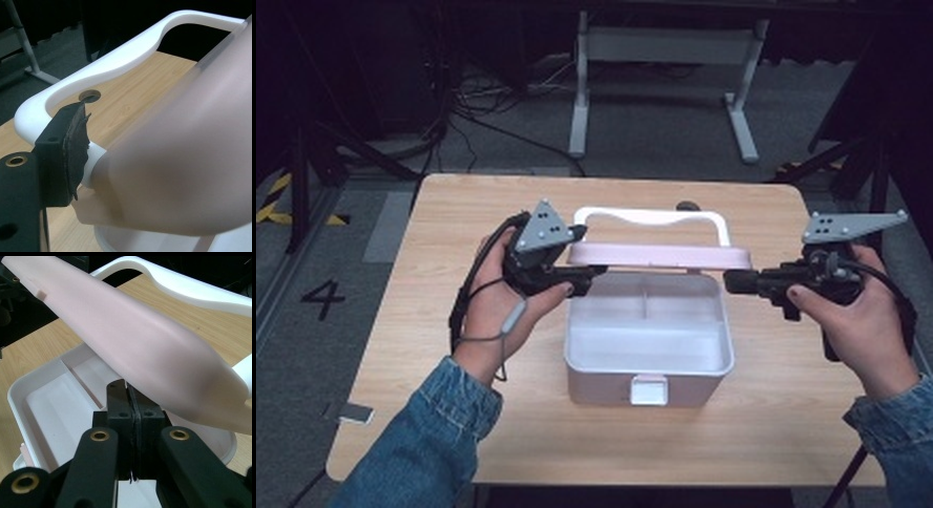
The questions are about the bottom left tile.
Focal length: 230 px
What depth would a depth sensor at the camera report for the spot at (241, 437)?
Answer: The spot at (241, 437) sits about 32.5 cm away.
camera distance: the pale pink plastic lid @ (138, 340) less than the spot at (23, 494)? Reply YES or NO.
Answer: NO
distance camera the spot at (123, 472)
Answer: That's 8.1 cm.
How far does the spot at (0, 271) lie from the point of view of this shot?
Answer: Roughly 19.4 cm.
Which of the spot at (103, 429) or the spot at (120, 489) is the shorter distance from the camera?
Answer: The spot at (103, 429) is in front.
